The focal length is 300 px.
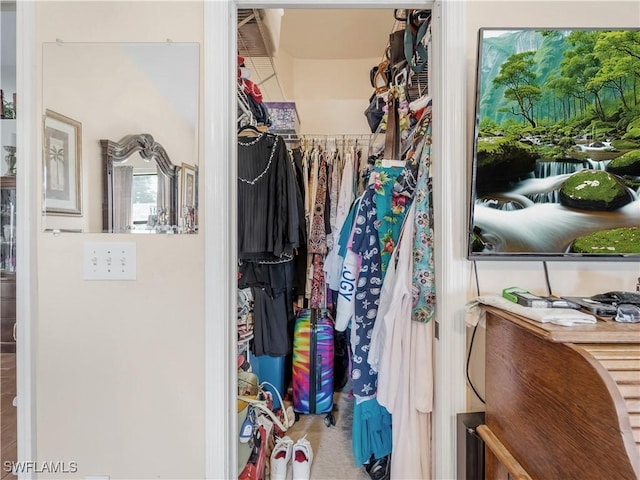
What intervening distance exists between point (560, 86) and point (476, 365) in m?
0.87

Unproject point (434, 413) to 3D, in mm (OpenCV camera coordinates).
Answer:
(398, 603, 1049)

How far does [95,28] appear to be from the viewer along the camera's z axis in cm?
96

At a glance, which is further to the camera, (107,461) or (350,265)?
(350,265)

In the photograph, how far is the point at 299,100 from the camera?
2.71 meters

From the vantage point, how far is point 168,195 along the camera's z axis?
0.96 m

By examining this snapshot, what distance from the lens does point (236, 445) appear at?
3.40ft

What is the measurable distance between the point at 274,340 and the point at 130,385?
88 centimetres

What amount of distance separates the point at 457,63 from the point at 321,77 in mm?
2019

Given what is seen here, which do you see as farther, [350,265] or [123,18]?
[350,265]

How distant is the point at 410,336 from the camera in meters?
1.12

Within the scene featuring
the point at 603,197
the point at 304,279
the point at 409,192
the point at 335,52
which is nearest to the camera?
the point at 603,197

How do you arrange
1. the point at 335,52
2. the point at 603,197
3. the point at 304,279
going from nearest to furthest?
the point at 603,197 → the point at 304,279 → the point at 335,52

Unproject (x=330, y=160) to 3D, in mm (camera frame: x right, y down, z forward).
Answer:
(75, -566, 2148)

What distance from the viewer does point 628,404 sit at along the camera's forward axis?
0.51 meters

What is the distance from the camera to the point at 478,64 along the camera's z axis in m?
0.86

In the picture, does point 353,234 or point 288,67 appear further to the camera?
point 288,67

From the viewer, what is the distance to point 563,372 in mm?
591

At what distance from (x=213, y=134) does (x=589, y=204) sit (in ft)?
3.76

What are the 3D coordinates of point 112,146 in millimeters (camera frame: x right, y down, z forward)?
(-661, -298, 961)

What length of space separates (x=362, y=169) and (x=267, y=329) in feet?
4.10

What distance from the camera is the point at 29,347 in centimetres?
97

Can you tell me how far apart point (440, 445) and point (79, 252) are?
1.34 meters
